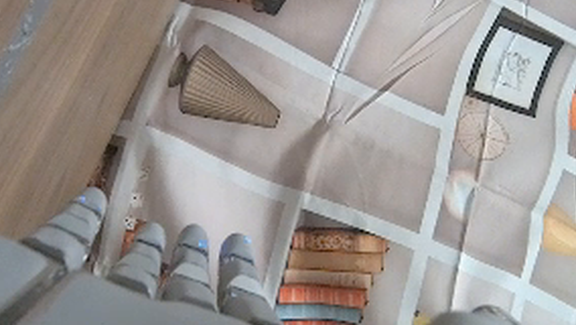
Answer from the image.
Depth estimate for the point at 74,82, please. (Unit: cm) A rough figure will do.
From the lens, the point at 74,82 is about 33 cm away.
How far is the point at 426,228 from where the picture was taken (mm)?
Along the camera's viewing axis, the point at 426,228 is 543 mm out.
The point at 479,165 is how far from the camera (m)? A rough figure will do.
From where the picture was taken, the point at 479,165 is about 0.58 m away.
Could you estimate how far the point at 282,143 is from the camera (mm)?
The camera sees the point at 282,143 at a depth of 550 mm.
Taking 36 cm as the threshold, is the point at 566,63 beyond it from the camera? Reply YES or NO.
YES.
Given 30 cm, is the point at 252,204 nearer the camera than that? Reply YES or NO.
NO.
